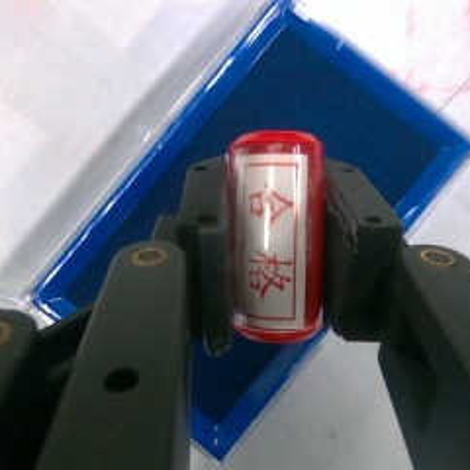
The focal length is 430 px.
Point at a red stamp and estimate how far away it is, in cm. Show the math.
Position in the image: (275, 251)
Edges: (275, 132), (275, 341)
Apparent size = 341 − 132 = 209 px
Actual size ≈ 4.8 cm
Depth = focal length × actual size ÷ apparent size = 430 × 4.8 ÷ 209 = 9.9 cm
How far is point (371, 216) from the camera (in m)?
0.09
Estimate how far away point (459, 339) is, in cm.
6.0
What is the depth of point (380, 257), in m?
0.08
